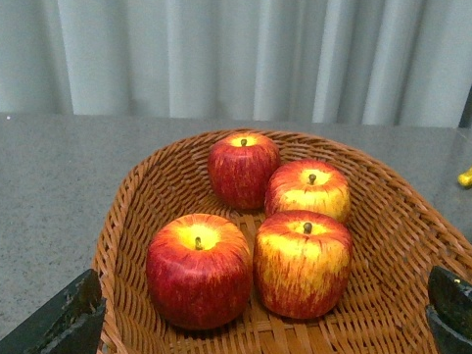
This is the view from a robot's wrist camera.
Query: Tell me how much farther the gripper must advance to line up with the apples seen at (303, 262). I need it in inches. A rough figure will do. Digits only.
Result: 4
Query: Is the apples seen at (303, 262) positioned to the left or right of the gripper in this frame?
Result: right
